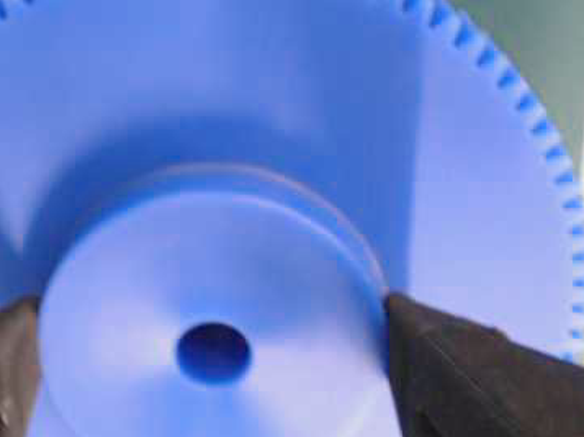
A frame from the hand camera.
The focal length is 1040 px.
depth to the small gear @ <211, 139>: 0.161 m
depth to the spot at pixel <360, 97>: 0.160 m
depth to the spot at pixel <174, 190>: 0.150 m
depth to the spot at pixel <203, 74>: 0.158 m
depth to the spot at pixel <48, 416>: 0.172 m
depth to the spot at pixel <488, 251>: 0.171 m
